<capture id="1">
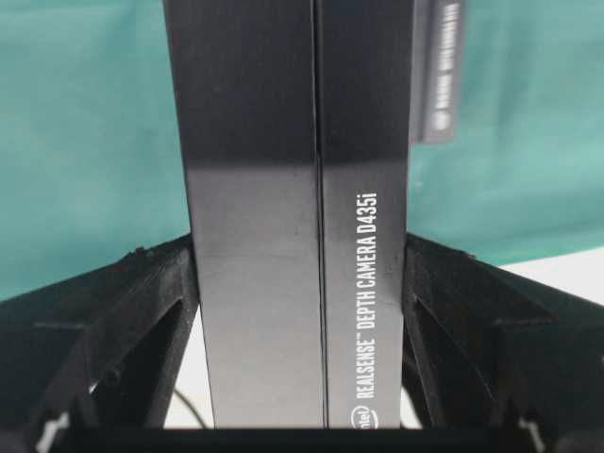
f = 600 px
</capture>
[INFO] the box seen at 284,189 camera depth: 0.14 m
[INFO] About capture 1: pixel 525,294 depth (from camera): 0.11 m
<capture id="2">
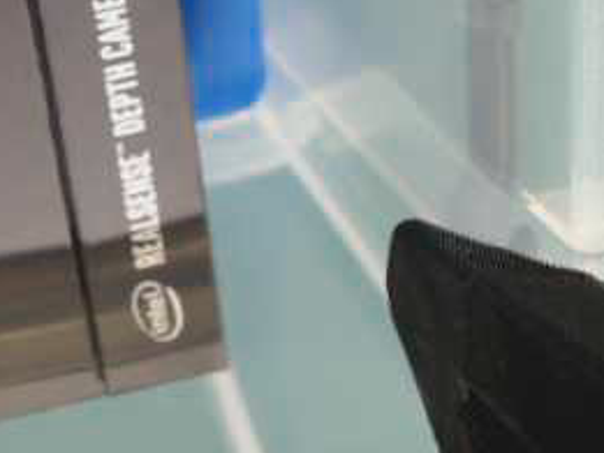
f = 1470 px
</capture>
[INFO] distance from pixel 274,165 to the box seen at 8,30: 0.11 m
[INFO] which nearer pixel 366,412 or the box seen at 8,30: the box seen at 8,30
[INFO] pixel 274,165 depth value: 0.31 m
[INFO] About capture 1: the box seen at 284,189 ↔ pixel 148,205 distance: 0.34 m
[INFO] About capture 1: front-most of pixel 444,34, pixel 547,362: pixel 547,362
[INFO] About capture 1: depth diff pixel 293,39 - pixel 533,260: -0.42 m
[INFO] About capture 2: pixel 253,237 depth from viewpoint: 0.29 m
